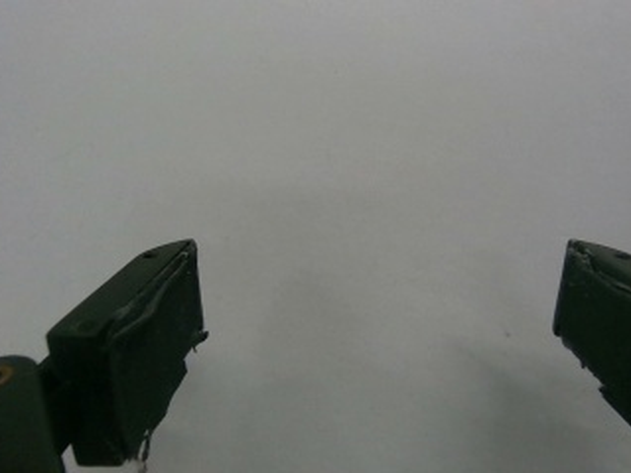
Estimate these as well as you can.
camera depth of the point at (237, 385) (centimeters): 11
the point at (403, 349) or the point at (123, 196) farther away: point at (123, 196)
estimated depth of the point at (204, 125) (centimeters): 18
